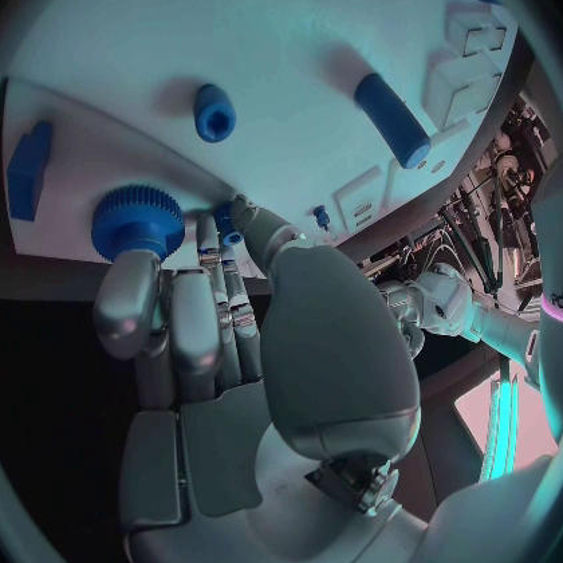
**Question:** Tell me which of the blue gear at <137, 221> and pixel <200, 221> sits nearer to the lens.
**Answer:** the blue gear at <137, 221>

**Question:** depth from camera for the blue cylinder at <392, 119>
**Answer:** approximately 5.6 centimetres

**Question:** The small blue peg at <212, 114> is how far from the camera?
**Answer:** approximately 4.2 centimetres

**Question:** From the camera's viewpoint, is pixel <323, 224> closer in than pixel <117, 204>?
**Answer:** no

